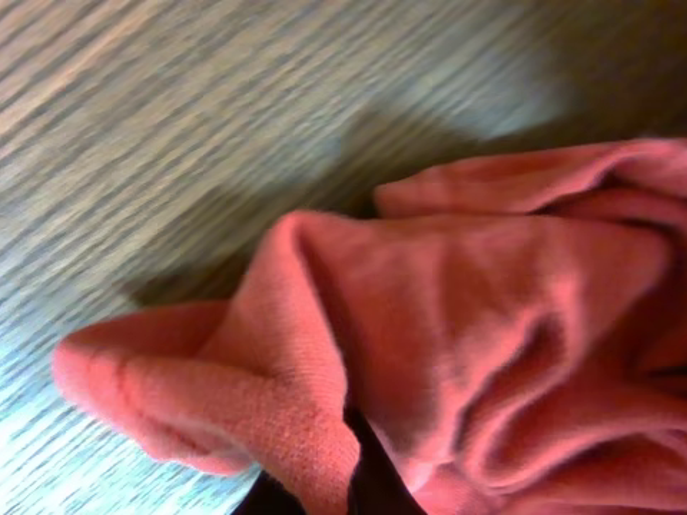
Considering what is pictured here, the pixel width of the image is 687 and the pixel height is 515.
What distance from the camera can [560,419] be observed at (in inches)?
4.13

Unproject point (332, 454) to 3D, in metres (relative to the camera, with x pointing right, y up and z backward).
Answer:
(-0.002, -0.029, -0.068)

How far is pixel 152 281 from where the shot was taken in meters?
0.091

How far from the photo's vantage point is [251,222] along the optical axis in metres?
0.095

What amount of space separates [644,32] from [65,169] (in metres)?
0.138

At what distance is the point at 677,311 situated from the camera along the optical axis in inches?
4.32

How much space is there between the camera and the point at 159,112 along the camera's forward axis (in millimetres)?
85

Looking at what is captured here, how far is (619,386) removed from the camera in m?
0.108

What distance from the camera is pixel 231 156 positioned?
0.297ft

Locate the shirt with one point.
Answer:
(528, 329)

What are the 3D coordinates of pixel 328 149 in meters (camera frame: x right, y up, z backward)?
(-0.003, 0.022, -0.097)

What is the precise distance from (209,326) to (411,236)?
0.044 m

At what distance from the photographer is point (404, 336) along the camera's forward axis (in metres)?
0.092

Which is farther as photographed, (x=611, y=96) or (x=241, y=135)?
(x=611, y=96)

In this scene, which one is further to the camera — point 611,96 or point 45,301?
point 611,96

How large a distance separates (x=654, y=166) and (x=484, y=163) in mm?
38

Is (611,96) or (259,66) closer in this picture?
(259,66)

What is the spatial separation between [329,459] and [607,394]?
0.243 feet
